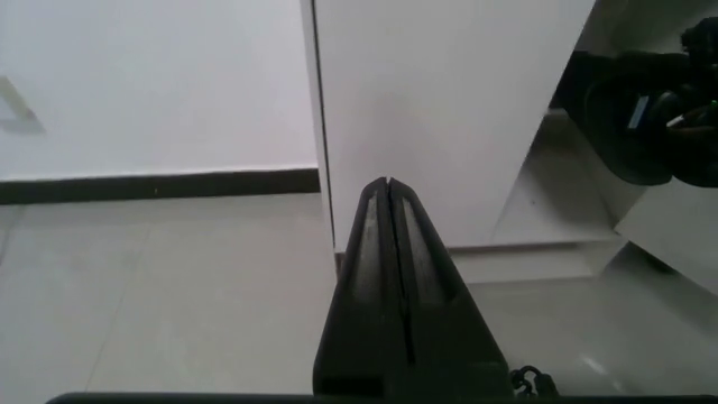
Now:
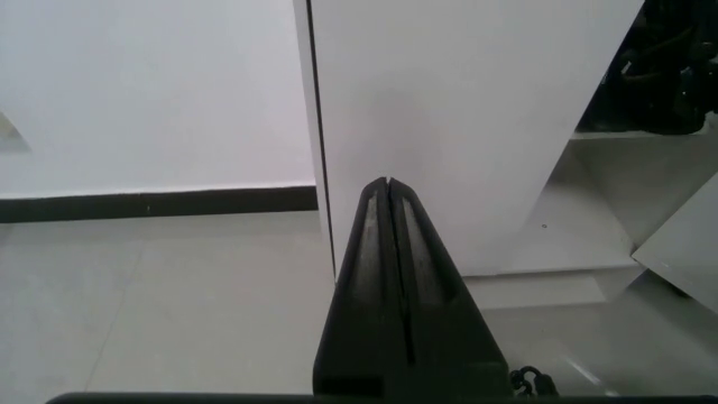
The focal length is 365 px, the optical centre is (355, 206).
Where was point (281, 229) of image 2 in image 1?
[282, 210]
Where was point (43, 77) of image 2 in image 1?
[59, 61]
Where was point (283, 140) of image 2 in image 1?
[285, 123]
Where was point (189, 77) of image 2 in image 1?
[197, 61]
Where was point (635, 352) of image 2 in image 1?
[618, 322]
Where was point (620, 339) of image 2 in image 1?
[604, 310]
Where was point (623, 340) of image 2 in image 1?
[606, 311]
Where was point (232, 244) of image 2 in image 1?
[236, 224]
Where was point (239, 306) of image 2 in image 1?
[244, 281]
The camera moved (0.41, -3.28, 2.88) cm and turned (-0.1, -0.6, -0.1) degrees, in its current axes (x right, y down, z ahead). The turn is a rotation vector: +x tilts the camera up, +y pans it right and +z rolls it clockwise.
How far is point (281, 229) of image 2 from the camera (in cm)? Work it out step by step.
In image 1: (282, 210)
Lens distortion: small
With the camera's turn undone = (282, 210) rotated by (0.1, 0.6, 0.1) degrees = (286, 209)
Disparity in y = 209 − 229 = -20 px
Pixels from centre = 209 − 206 = 3 px
Depth = (focal length × move down − pixels from centre × move ahead) / disparity = (365 × (-3.28) − 3 × 2.88) / (-20) = (-1197.2 − 8.64) / (-20) = -1205.84 / (-20) = 60.3 cm
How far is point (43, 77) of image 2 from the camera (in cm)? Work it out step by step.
In image 1: (59, 61)
Lens distortion: small
With the camera's turn undone = (59, 61) rotated by (0.1, 0.6, 0.1) degrees = (65, 61)
Disparity in x = 65 − 43 = 22 px
Pixels from centre = 65 − 355 = -290 px
Depth = (focal length × move right − pixels from centre × move ahead) / disparity = (365 × 0.41 − (-290) × 2.88) / 22 = (149.65 − (-835.2)) / 22 = 984.85 / 22 = 44.8 cm
